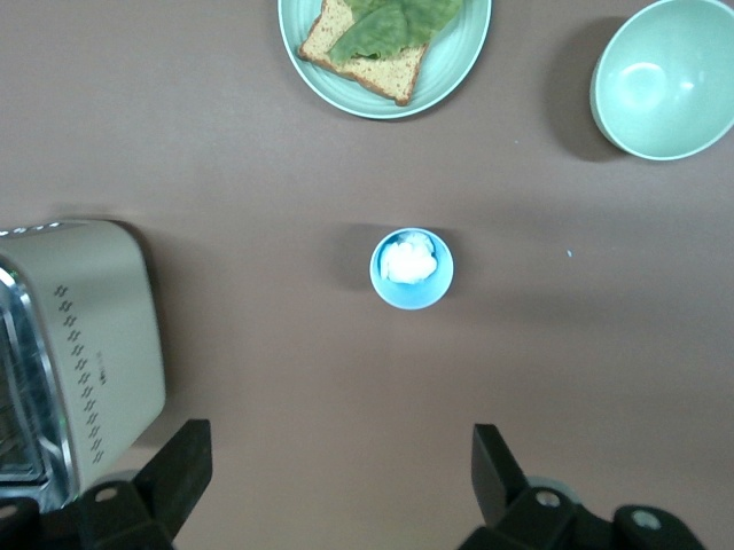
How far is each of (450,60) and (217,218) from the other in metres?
0.295

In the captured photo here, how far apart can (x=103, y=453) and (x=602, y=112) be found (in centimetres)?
57.5

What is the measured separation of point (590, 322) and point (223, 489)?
20.00 inches

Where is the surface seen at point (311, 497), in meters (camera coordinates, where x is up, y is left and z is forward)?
(-0.287, 0.078, 0.582)

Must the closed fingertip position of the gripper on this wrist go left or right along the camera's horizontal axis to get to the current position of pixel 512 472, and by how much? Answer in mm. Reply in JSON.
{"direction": "right", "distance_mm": 48}

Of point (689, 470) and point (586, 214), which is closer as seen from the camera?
point (586, 214)

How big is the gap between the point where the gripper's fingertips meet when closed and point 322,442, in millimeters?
424

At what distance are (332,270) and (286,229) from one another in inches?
2.70

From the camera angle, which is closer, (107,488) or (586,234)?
(107,488)

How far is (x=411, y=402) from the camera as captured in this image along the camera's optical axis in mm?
541

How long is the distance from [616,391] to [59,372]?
1.882ft

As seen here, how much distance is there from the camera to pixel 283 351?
1.741 feet

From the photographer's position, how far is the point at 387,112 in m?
0.444

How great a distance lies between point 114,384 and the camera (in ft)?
1.393

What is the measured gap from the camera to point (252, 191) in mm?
484

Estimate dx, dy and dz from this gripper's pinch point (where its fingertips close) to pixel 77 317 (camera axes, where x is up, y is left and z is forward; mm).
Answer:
(29, 242, 215)

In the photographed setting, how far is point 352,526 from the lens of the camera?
59.1cm

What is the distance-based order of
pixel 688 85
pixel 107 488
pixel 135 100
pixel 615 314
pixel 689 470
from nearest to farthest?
pixel 107 488 → pixel 688 85 → pixel 135 100 → pixel 615 314 → pixel 689 470

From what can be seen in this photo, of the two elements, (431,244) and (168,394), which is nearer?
(431,244)

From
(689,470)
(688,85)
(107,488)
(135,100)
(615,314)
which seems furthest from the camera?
(689,470)

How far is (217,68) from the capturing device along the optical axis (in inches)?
17.86

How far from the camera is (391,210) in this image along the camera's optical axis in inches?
19.04

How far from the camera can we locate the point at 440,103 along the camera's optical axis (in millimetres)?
454

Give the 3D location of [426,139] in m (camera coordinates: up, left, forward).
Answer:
(0.147, -0.058, 0.463)

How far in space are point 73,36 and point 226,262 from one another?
0.275 m

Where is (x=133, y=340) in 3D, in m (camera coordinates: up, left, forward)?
(-0.063, 0.246, 0.459)

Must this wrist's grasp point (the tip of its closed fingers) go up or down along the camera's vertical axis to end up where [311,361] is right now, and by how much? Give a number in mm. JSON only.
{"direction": "down", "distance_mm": 35}
